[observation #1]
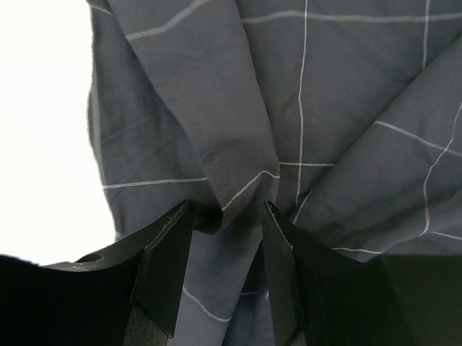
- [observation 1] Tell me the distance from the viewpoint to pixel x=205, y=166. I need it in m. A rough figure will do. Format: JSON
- {"answer_m": 0.15}
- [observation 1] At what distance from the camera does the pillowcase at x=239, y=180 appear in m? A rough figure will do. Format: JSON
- {"answer_m": 0.16}
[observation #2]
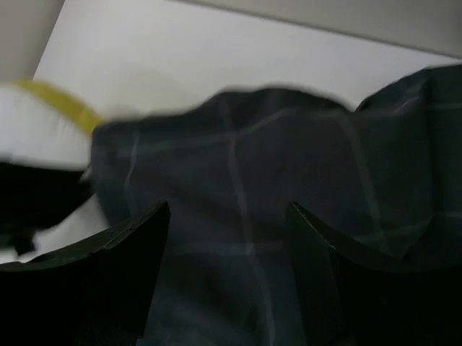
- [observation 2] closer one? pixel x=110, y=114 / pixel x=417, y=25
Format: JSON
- {"answer": "pixel x=417, y=25"}
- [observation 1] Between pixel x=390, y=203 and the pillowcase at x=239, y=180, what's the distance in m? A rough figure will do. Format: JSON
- {"answer_m": 0.11}
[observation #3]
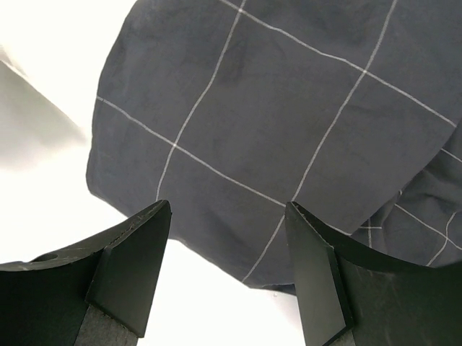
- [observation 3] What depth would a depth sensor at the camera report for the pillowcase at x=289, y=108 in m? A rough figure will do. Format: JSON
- {"answer_m": 0.19}
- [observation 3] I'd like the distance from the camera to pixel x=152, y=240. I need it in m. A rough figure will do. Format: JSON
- {"answer_m": 0.12}
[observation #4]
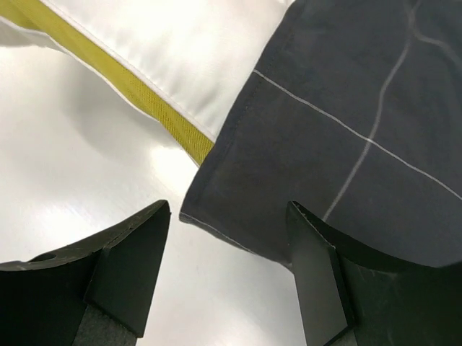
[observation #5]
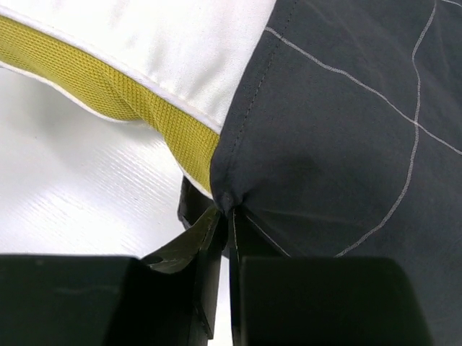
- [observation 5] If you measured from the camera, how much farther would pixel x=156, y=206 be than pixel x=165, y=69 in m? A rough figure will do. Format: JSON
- {"answer_m": 0.21}
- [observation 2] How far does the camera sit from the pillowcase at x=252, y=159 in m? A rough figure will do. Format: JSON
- {"answer_m": 0.28}
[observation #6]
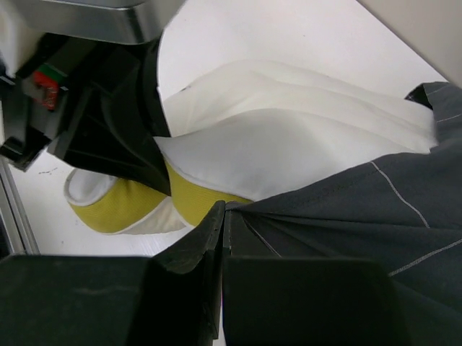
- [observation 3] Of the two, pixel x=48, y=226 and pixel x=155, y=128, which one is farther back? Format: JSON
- {"answer": "pixel x=48, y=226"}
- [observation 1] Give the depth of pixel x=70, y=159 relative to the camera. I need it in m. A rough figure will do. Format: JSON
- {"answer_m": 0.19}
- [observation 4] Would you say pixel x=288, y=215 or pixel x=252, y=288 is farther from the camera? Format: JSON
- {"answer": "pixel x=252, y=288"}
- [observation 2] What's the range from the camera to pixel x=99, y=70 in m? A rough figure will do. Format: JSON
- {"answer_m": 0.53}
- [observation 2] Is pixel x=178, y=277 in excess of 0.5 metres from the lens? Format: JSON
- {"answer": false}
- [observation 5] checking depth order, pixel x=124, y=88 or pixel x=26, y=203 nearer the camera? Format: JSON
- {"answer": "pixel x=124, y=88"}
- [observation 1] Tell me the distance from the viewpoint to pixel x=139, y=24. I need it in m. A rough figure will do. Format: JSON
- {"answer_m": 0.14}
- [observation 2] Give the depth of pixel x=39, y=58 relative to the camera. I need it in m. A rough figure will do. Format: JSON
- {"answer_m": 0.66}
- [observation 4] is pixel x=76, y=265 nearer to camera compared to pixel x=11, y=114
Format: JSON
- {"answer": true}
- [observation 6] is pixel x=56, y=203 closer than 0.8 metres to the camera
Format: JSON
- {"answer": true}
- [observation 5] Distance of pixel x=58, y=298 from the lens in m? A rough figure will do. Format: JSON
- {"answer_m": 0.03}
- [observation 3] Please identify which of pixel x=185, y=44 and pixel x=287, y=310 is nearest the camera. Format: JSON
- {"answer": "pixel x=185, y=44"}
